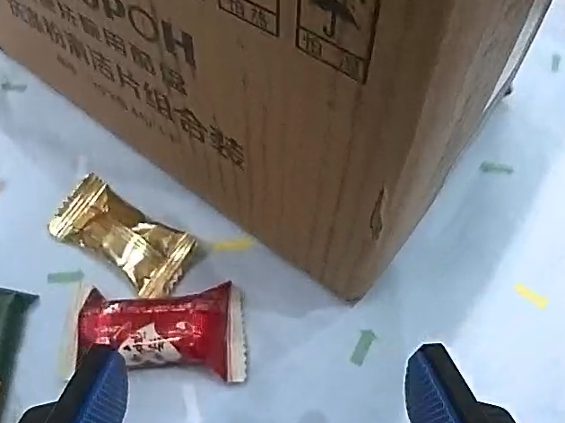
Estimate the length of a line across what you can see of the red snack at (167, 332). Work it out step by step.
Actual size ≈ 5.7 cm
Opposite edges: (77, 332), (242, 332)
Size in pixels = 242 - 77 = 165 px
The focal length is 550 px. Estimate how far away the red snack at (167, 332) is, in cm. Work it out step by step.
Depth = focal length · actual size / size in pixels = 550 · 5.7 / 165 = 19.0 cm
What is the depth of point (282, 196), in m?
0.168
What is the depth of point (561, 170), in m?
0.231
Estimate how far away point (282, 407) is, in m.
0.179
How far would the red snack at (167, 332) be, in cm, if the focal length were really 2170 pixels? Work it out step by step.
Depth = focal length · actual size / size in pixels = 2170 · 5.7 / 165 = 75.0 cm
